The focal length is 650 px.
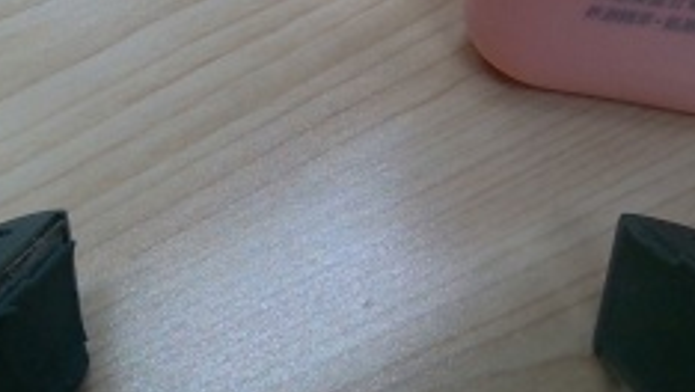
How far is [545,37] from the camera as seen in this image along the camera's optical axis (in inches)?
4.43

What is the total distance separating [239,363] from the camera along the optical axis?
9.8 cm

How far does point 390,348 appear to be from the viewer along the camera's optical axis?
0.101 m

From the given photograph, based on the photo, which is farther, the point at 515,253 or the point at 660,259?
the point at 515,253

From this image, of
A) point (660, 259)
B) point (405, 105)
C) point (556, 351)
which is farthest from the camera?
point (405, 105)

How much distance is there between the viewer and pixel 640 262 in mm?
87

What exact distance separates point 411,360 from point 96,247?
0.181 ft

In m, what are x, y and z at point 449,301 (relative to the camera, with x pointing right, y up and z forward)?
(0.017, -0.017, 0.106)

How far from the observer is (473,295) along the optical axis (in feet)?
0.352

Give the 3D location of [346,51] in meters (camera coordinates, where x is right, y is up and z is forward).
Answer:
(-0.001, 0.028, 0.131)

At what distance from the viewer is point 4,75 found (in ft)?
0.399

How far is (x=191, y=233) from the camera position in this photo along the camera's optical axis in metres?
0.108

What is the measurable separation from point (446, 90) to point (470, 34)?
1.1 cm

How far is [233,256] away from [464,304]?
0.128ft

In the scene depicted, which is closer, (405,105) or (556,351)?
(556,351)

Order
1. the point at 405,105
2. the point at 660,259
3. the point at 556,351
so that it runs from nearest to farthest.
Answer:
1. the point at 660,259
2. the point at 556,351
3. the point at 405,105

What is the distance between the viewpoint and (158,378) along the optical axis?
3.75 inches

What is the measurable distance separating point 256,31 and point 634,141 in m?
0.076

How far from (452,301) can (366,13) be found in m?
0.064

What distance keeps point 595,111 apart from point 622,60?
1.7cm

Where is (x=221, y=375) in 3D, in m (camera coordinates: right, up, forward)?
(-0.020, -0.028, 0.097)

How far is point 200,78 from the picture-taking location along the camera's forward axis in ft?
0.410

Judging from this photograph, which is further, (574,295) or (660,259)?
(574,295)
